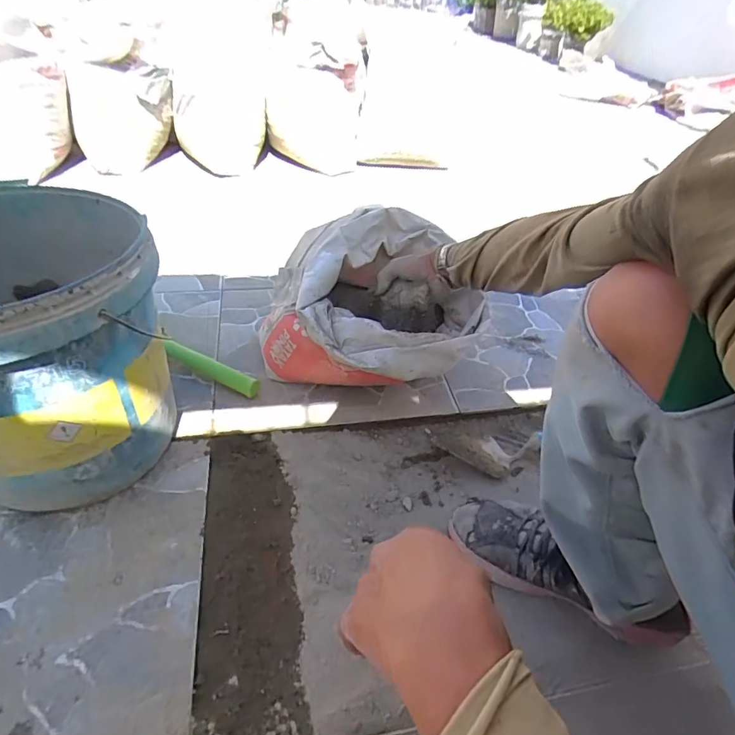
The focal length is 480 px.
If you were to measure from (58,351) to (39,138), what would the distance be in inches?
47.08

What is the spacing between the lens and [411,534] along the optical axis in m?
0.33

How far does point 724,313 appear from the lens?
0.25 m

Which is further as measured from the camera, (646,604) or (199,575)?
(199,575)

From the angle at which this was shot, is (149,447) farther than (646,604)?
Yes

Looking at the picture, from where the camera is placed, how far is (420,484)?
734 mm

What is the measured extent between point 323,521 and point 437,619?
17.15 inches

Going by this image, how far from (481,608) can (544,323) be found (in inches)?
35.32

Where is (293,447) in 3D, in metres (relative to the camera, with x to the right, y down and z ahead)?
(-0.115, 0.125, 0.756)

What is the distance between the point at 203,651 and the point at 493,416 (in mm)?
550

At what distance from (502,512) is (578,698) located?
8.42 inches

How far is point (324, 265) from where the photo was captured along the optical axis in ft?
2.42

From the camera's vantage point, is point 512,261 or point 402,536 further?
point 512,261

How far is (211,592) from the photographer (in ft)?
1.91

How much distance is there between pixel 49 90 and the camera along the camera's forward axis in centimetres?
124.1

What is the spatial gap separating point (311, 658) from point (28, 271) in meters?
0.63

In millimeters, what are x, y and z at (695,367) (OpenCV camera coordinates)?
(208, 0, 300)

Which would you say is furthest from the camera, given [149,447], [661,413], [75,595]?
[149,447]

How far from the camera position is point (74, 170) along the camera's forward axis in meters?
1.36

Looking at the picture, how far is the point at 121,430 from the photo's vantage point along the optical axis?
0.60 meters

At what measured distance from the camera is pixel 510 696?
0.20 metres

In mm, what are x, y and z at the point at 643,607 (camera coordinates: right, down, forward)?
(297, 257, 517)

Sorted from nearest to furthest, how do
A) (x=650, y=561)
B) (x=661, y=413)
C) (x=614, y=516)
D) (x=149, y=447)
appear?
(x=661, y=413) → (x=614, y=516) → (x=650, y=561) → (x=149, y=447)
